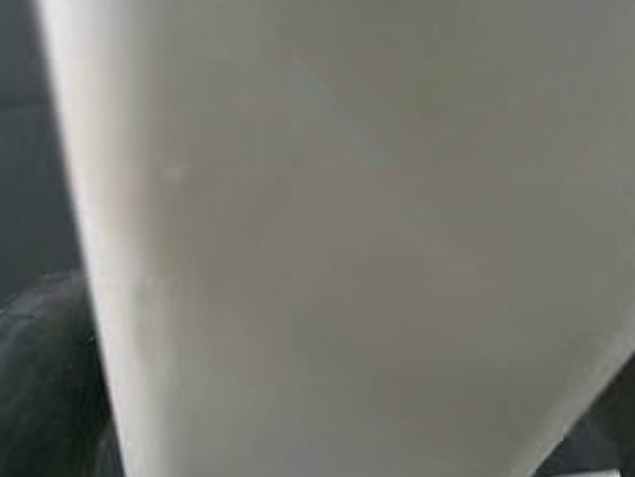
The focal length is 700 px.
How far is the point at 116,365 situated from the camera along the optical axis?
61 millimetres

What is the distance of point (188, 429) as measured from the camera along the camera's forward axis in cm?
6.2

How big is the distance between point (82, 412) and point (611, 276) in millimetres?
52

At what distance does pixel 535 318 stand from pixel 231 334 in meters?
0.025

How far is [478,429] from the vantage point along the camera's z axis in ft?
0.213

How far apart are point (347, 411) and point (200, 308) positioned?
1.7cm

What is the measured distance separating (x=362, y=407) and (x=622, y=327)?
0.94 inches

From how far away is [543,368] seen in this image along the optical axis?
0.061m

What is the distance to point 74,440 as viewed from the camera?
6.8cm

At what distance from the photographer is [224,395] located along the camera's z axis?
59 mm

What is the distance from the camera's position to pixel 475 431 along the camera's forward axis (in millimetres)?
65

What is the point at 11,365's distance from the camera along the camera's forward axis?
0.064 m

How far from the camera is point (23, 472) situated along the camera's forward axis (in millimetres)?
61

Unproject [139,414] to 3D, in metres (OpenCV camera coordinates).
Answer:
(-0.016, 0.016, 0.063)

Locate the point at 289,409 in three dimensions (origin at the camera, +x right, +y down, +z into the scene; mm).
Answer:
(-2, 15, 60)

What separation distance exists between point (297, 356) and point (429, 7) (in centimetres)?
2.9

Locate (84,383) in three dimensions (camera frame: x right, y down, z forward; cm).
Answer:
(-2.4, 1.5, 7.0)
